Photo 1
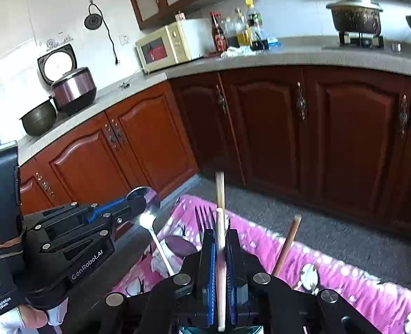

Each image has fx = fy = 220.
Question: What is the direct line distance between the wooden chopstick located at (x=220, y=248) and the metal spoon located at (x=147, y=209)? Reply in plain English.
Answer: The vector from the wooden chopstick located at (x=220, y=248) to the metal spoon located at (x=147, y=209) has a length of 12.8 cm.

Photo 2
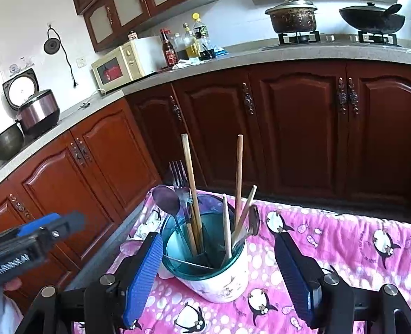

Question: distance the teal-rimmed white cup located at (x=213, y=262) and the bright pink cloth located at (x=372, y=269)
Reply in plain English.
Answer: A string stretched from the teal-rimmed white cup located at (x=213, y=262) to the bright pink cloth located at (x=372, y=269) would measure 25.2 cm.

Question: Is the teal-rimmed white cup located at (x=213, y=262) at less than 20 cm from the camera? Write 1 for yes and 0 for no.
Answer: 0

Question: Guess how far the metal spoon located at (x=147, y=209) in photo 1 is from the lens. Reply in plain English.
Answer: The metal spoon located at (x=147, y=209) in photo 1 is at a depth of 21.4 cm.

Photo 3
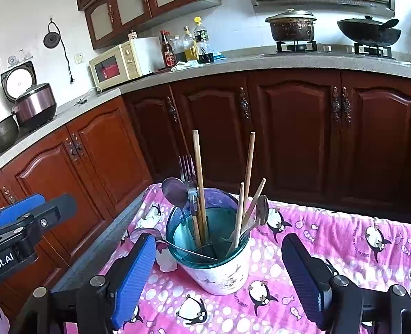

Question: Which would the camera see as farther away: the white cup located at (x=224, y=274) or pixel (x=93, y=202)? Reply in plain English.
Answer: When the white cup located at (x=224, y=274) and pixel (x=93, y=202) are compared by camera distance, the farther is pixel (x=93, y=202).

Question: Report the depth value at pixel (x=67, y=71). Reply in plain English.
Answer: Pixel (x=67, y=71) appears at a camera distance of 132.9 cm.

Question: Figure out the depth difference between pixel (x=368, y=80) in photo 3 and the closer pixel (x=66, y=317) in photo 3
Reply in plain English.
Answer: The front-to-back separation from pixel (x=66, y=317) in photo 3 back to pixel (x=368, y=80) in photo 3 is 54.1 cm.

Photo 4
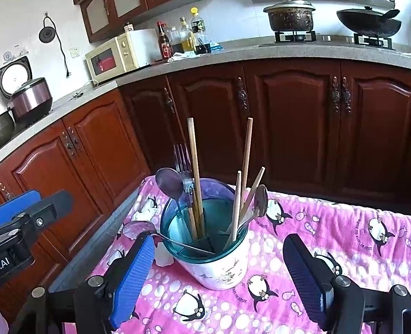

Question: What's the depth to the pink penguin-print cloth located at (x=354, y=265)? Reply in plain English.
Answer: Measured from the camera, the pink penguin-print cloth located at (x=354, y=265) is 26.0 cm away.

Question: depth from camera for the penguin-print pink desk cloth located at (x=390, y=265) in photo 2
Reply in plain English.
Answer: Relative to the camera, the penguin-print pink desk cloth located at (x=390, y=265) in photo 2 sits at a depth of 21.6 cm.

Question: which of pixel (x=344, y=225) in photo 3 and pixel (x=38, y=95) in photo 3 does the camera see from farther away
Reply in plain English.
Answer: Between pixel (x=344, y=225) in photo 3 and pixel (x=38, y=95) in photo 3, the object deeper in the scene is pixel (x=38, y=95) in photo 3.

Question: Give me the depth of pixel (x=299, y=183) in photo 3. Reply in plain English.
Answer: The depth of pixel (x=299, y=183) in photo 3 is 101.1 cm.

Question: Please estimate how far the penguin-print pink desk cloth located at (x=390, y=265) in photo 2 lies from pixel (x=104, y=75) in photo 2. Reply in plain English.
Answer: Pixel (x=104, y=75) in photo 2 lies at a distance from the penguin-print pink desk cloth located at (x=390, y=265) in photo 2 of about 186.5 cm.

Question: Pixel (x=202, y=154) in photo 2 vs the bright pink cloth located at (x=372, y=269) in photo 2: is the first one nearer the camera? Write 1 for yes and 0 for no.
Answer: 0

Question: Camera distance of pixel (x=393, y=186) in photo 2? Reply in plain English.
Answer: The distance between the lens and pixel (x=393, y=186) in photo 2 is 71.9 cm.

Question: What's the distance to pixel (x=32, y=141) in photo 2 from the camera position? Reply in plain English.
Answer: From the look of it, pixel (x=32, y=141) in photo 2 is 86.0 cm from the camera.

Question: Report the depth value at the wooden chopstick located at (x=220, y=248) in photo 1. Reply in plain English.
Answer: The z-distance from the camera to the wooden chopstick located at (x=220, y=248) in photo 1 is 10.4 cm.

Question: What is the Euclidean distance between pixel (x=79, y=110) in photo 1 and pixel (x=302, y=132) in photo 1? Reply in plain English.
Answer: Measured point to point, pixel (x=79, y=110) in photo 1 and pixel (x=302, y=132) in photo 1 are 108.8 cm apart.

